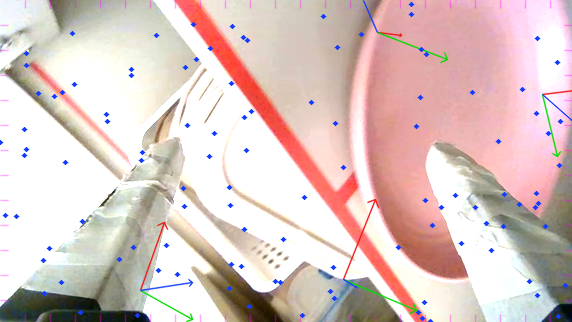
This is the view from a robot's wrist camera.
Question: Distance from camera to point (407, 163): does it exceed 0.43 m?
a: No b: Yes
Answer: a

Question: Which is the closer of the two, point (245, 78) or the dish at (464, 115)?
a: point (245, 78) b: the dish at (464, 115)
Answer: a

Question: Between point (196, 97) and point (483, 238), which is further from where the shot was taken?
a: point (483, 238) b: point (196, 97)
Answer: b

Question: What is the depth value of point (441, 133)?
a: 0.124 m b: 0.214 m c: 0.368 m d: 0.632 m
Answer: b

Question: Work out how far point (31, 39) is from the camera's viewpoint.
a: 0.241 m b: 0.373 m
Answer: b

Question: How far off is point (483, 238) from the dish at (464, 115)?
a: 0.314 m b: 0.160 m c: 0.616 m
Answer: b

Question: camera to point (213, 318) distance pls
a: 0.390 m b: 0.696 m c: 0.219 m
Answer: b

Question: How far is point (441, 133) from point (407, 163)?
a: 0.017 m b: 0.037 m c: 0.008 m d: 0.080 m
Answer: b

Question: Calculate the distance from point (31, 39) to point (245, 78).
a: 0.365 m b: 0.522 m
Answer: a

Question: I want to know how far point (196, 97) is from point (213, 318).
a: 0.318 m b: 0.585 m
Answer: b

